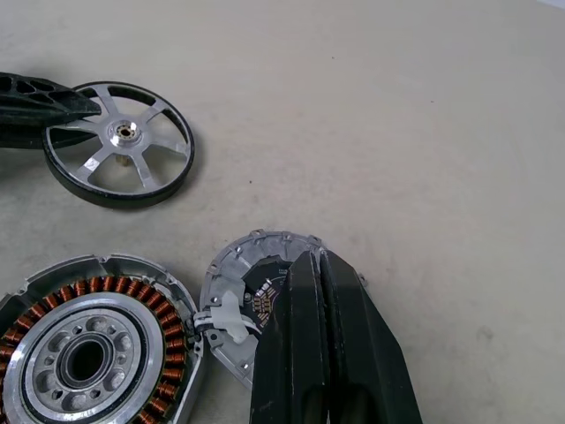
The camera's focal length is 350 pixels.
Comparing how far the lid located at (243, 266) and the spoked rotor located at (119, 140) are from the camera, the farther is the spoked rotor.
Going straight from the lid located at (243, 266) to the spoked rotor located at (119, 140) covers 5 inches.
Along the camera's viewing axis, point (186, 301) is 6 inches out.
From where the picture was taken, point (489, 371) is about 7 inches away.
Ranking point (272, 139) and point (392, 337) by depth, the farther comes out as point (272, 139).
